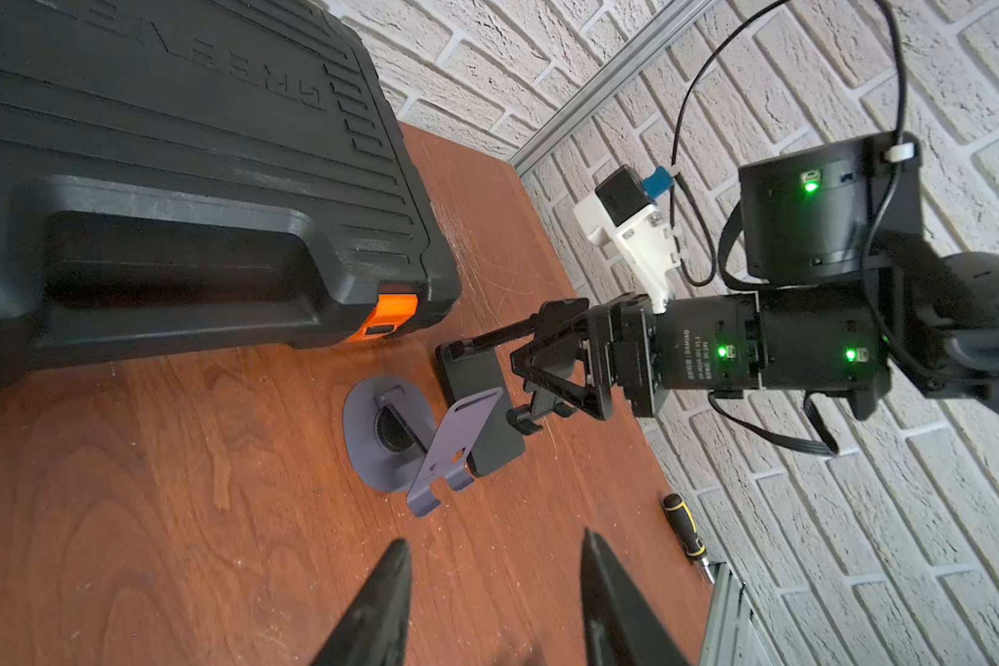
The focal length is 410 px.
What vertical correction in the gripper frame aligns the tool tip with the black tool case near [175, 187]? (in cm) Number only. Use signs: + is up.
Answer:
5.1
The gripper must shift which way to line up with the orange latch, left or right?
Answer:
left
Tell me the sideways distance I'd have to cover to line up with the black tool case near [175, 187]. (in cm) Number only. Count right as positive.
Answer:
-15.5
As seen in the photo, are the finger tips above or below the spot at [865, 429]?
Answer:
Below.
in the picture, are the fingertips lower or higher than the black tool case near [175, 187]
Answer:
Lower.
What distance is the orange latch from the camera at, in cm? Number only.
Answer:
28.5
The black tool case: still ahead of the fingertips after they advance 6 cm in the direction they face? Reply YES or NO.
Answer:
YES.
